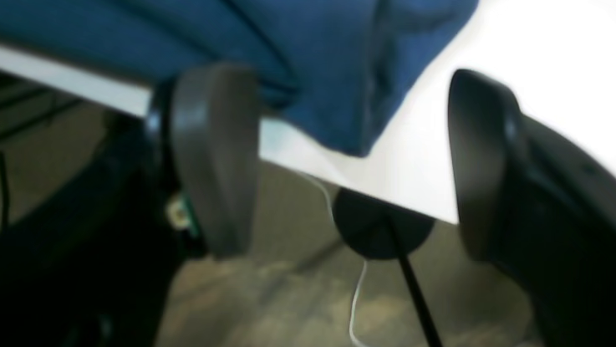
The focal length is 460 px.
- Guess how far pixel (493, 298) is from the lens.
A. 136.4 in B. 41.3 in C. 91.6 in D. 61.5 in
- B
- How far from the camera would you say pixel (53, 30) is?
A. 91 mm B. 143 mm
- B
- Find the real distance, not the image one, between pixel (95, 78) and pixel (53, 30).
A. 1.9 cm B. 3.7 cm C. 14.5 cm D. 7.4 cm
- A
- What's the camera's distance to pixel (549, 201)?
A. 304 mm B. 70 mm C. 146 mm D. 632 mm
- B
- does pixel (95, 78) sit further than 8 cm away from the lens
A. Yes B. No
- A
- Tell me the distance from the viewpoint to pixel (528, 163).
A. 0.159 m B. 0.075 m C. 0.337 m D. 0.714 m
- B
